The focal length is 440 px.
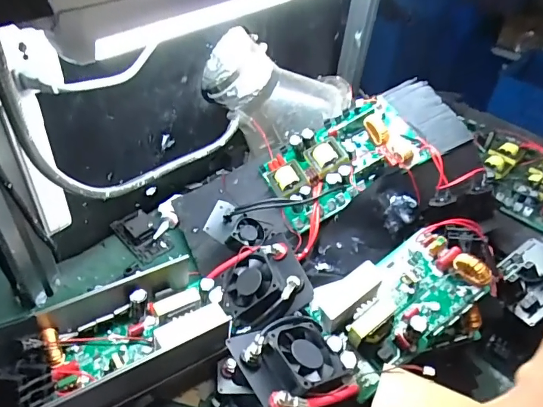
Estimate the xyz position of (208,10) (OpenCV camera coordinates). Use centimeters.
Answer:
(-4.6, -14.1, 32.0)

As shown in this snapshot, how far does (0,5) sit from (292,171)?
409mm

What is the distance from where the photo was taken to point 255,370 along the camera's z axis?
38.7 centimetres

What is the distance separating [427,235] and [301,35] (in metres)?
0.527

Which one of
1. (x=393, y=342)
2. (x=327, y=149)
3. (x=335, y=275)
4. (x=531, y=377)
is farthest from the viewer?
(x=327, y=149)

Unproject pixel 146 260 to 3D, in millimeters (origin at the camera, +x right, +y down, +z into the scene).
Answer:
(-177, 82, 621)

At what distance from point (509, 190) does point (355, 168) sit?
25.6cm

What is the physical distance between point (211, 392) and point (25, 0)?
41.0 cm

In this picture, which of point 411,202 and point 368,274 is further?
point 411,202

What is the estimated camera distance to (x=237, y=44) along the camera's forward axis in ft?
2.099

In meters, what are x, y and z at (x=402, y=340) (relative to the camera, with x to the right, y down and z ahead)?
(0.132, 0.139, 0.448)

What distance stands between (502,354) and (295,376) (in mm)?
316

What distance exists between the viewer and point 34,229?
1.589ft

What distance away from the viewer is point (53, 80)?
1.090 feet

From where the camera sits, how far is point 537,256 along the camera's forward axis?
0.568 m

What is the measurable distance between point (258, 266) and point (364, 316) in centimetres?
12.7

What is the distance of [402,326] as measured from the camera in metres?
0.452

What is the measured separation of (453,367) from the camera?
522 mm

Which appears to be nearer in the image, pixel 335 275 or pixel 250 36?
pixel 335 275

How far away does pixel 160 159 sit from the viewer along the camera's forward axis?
2.183ft

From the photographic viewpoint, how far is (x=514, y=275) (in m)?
0.545

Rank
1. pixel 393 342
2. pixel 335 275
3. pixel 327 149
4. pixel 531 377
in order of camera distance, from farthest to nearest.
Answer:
pixel 327 149
pixel 335 275
pixel 393 342
pixel 531 377
